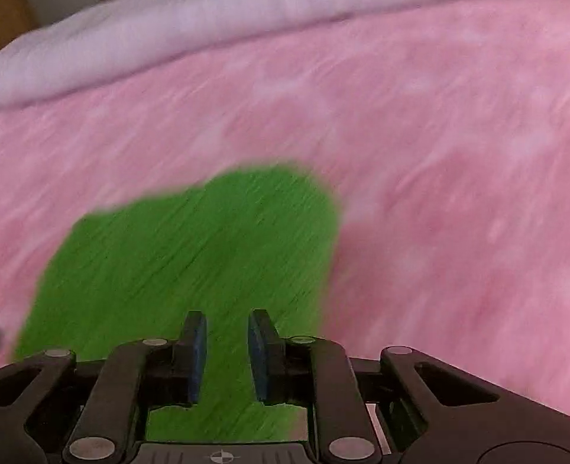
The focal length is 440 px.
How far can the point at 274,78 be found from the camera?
53.9cm

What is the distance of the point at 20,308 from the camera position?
32.7 centimetres

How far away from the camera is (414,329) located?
8.78 inches

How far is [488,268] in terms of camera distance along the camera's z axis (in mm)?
239

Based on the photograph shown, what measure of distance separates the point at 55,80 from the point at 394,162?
79.0cm

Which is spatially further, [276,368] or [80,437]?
[276,368]

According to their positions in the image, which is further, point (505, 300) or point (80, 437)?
point (505, 300)

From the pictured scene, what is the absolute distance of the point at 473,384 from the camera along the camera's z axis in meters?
0.078

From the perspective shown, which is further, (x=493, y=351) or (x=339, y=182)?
(x=339, y=182)

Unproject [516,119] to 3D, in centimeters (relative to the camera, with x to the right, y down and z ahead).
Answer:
(20.7, -9.5, 34.4)

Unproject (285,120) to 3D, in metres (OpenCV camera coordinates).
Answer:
(0.002, -0.116, 0.453)

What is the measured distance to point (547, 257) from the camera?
0.230 m

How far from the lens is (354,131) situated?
401mm

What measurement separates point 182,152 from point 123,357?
1.329 ft

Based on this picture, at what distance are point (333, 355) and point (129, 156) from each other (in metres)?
0.461

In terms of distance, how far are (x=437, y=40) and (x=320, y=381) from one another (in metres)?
0.525

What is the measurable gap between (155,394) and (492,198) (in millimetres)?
264

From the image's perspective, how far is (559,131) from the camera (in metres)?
0.315

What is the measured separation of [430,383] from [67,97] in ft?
2.911

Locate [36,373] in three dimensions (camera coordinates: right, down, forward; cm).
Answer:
(-4.8, 2.9, 7.4)

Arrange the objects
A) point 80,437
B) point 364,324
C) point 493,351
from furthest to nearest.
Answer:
point 364,324, point 493,351, point 80,437

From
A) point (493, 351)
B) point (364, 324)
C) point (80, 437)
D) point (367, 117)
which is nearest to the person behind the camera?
point (80, 437)

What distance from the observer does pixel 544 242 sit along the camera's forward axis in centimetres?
23.9
